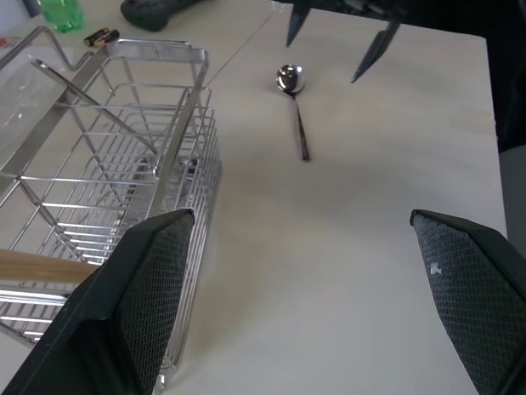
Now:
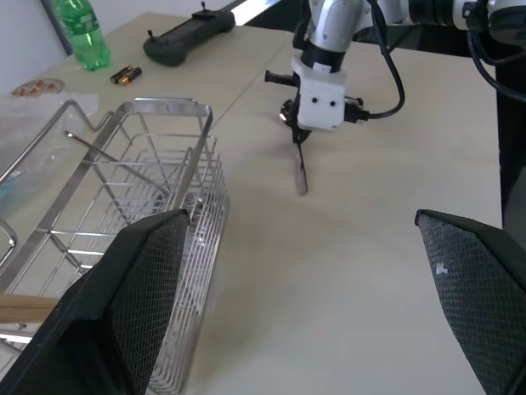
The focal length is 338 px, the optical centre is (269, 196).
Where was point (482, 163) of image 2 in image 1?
[479, 133]
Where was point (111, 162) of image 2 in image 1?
[92, 105]
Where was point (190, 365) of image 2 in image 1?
[184, 337]
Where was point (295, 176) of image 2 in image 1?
[290, 142]
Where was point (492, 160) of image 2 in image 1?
[488, 131]
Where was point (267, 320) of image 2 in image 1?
[266, 288]
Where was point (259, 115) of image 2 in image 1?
[249, 81]
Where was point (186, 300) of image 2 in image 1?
hidden
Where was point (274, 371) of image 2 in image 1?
[277, 341]
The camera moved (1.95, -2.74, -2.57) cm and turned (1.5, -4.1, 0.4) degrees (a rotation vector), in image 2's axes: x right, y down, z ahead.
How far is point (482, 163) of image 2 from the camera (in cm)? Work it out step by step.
In image 1: (479, 133)
Lens distortion: small
Corrected for the turn = (479, 133) rotated by (-1.5, 4.1, -0.4) degrees = (513, 138)
Shift in x = 513 - 482 = 31 px
Pixels from centre = 513 - 269 = 244 px
Depth = (focal length · move right - pixels from centre · move ahead) / shift = (338 · 1.95 - 244 · (-2.57)) / 31 = (659.1 - (-627.08)) / 31 = 1286.18 / 31 = 41.5 cm
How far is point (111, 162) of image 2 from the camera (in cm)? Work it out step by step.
In image 1: (92, 105)
Lens distortion: small
Corrected for the turn = (92, 105) rotated by (-1.5, 4.1, -0.4) degrees = (122, 118)
Shift in y = 118 - 162 = -44 px
Pixels from centre = 118 - 196 = -78 px
Depth = (focal length · move down - pixels from centre · move ahead) / shift = (338 · (-2.74) - (-78) · (-2.57)) / (-44) = (-926.12 - 200.46) / (-44) = -1126.58 / (-44) = 25.6 cm
